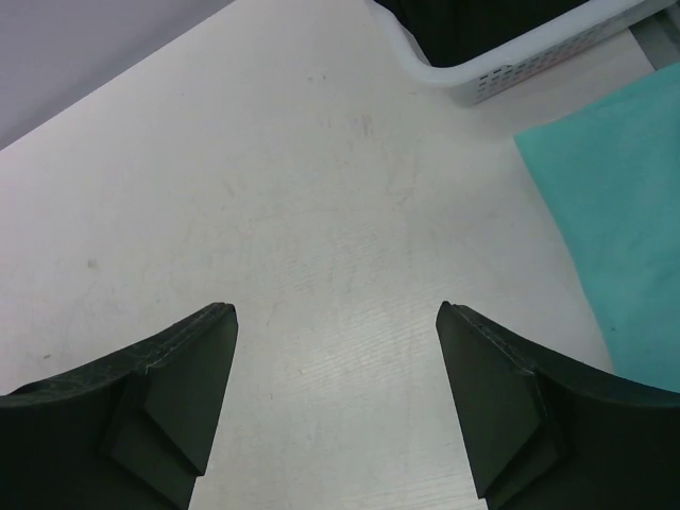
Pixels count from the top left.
remaining TCP advance to the black cloth at (x=454, y=31)? No need to be exact.
9 inches

Do I correct left or right to get aligned with the black cloth at (x=454, y=31)?
right

